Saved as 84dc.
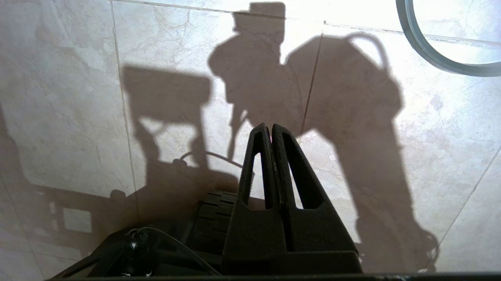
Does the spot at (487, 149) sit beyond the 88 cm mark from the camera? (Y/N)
N

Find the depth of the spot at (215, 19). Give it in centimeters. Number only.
35.0

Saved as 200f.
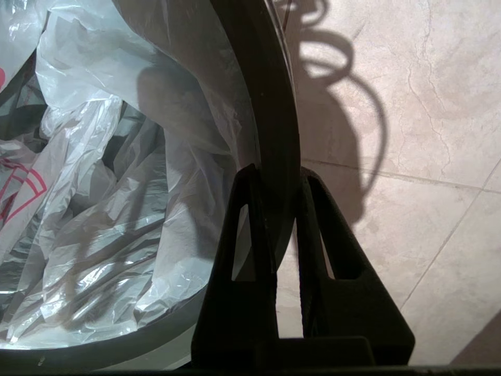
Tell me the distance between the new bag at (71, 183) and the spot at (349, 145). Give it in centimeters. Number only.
29.7

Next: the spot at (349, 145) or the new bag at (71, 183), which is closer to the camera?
new bag at (71, 183)

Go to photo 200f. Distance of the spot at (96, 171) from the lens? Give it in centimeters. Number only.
22.8

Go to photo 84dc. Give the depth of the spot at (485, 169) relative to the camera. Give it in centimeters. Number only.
39.0

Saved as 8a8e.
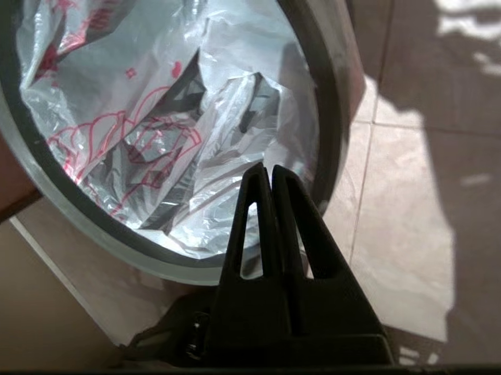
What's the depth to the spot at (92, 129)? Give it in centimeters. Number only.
27.9

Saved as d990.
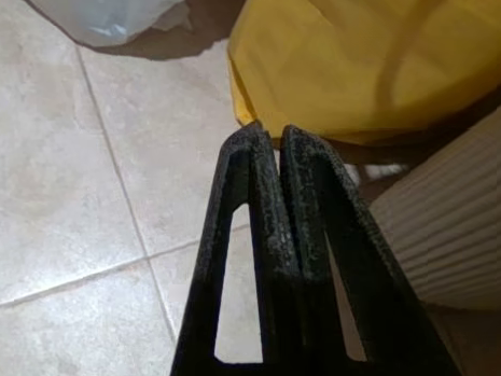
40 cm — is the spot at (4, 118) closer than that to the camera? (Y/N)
N

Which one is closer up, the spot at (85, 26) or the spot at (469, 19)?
spot at (469, 19)

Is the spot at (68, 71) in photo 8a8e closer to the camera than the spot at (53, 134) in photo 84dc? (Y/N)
Y

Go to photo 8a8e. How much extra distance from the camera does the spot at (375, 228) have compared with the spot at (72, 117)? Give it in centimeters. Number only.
24.1

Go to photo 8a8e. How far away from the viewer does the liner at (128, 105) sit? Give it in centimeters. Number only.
29.7

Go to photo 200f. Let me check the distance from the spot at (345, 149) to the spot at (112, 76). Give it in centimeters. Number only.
28.6

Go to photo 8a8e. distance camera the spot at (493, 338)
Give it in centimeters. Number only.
53.2

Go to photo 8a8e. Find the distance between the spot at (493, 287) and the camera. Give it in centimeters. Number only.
48.7

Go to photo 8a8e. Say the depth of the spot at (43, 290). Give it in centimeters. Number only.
105.5

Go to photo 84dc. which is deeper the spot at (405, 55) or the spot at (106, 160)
spot at (106, 160)

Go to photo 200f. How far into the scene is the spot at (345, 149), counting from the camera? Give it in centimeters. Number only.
40.2

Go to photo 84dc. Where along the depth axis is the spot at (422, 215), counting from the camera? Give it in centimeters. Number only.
44.3

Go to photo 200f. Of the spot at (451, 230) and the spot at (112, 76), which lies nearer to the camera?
spot at (112, 76)

